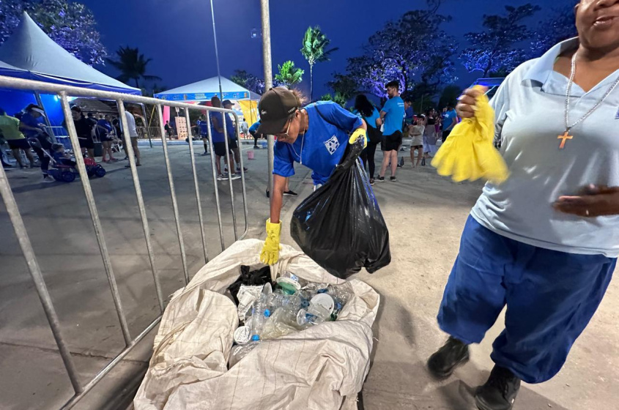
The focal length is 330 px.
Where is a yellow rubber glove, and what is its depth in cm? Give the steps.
Location: (472, 148)
Opposite edges: (463, 180), (486, 97)
Span in the image = sqrt((486 - 463)**2 + (180 - 97)**2) = 86 px
Real span ~ 28.6 cm
Depth = focal length * real span / span in the image = 330 * 28.6 / 86 = 109.7 cm
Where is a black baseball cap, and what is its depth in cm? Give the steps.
Location: (276, 110)
Opposite edges: (263, 133), (287, 88)
Span in the image = sqrt((287 - 263)**2 + (133 - 88)**2) = 51 px
Real span ~ 22.9 cm
Depth = focal length * real span / span in the image = 330 * 22.9 / 51 = 148.2 cm
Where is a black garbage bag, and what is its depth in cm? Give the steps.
Location: (343, 224)
Opposite edges: (334, 171), (351, 274)
Span in the image = sqrt((351 - 334)**2 + (274 - 171)**2) = 104 px
Real span ~ 48.3 cm
Depth = focal length * real span / span in the image = 330 * 48.3 / 104 = 153.3 cm
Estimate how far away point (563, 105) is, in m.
1.011
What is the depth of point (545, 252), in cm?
110.7
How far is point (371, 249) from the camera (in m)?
1.534
